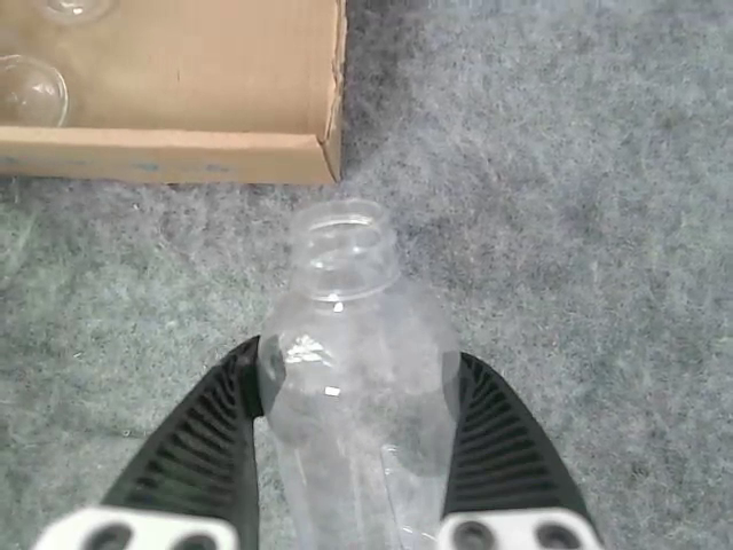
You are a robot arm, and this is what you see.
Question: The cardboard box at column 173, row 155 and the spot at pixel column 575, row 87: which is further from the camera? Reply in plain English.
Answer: The spot at pixel column 575, row 87, by depth.

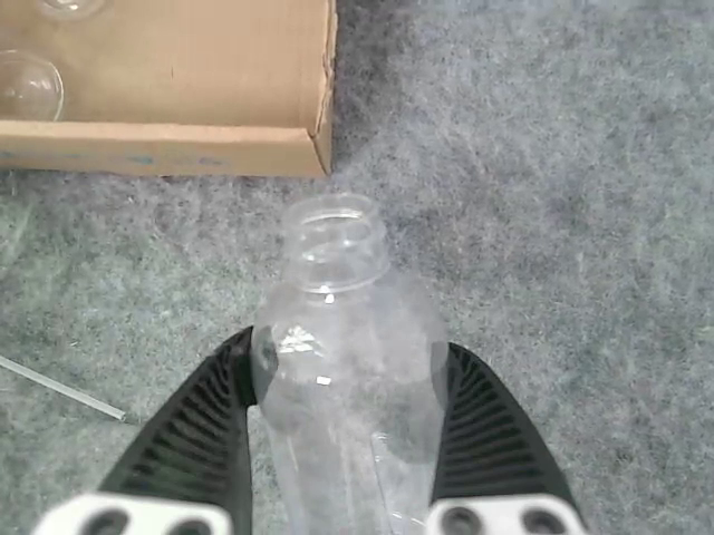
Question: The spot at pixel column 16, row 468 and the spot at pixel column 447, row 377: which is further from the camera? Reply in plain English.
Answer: The spot at pixel column 16, row 468, by depth.

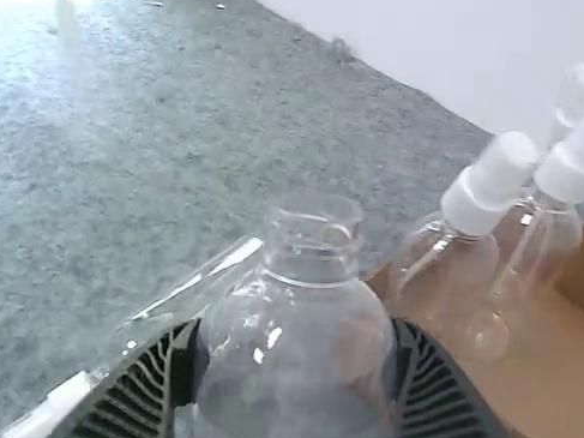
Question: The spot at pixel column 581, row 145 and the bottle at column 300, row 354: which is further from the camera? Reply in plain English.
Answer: The spot at pixel column 581, row 145, by depth.

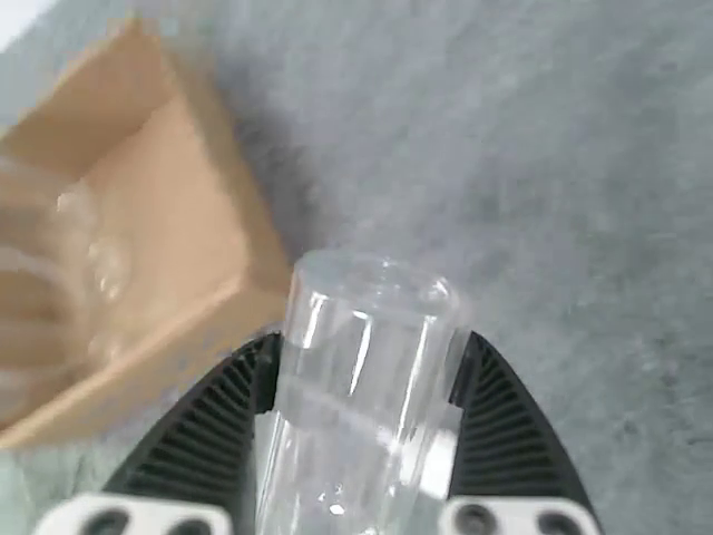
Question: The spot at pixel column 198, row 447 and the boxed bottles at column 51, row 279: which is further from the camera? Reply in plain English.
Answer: The boxed bottles at column 51, row 279, by depth.

